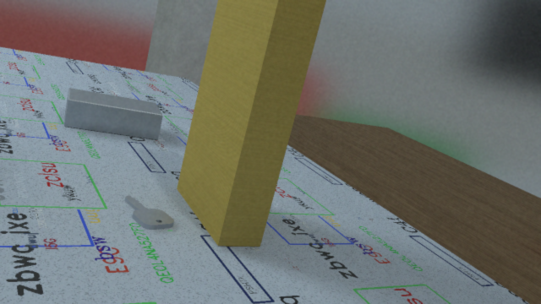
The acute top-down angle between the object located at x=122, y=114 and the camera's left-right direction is 20 deg.
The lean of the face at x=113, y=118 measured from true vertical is 0 deg.
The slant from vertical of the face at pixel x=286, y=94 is 0 deg.
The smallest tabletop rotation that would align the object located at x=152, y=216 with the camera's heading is 46 deg.
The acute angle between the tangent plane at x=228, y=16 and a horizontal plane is 90 deg.
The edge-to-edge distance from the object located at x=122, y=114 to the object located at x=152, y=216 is 0.157m.
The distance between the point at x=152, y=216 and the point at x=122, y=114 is 0.191m.
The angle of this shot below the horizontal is 14 deg.
